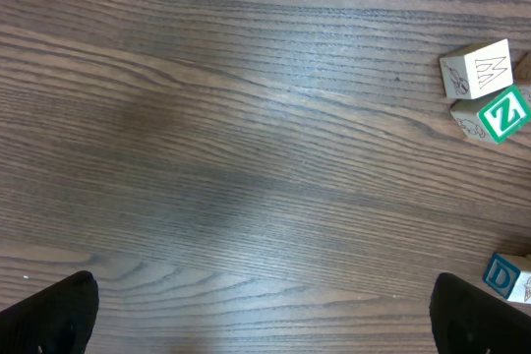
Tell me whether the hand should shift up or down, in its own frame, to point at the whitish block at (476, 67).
up
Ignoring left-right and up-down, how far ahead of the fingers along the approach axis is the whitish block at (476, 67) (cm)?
15 centimetres
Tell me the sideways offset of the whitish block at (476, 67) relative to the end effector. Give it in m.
0.14 metres right
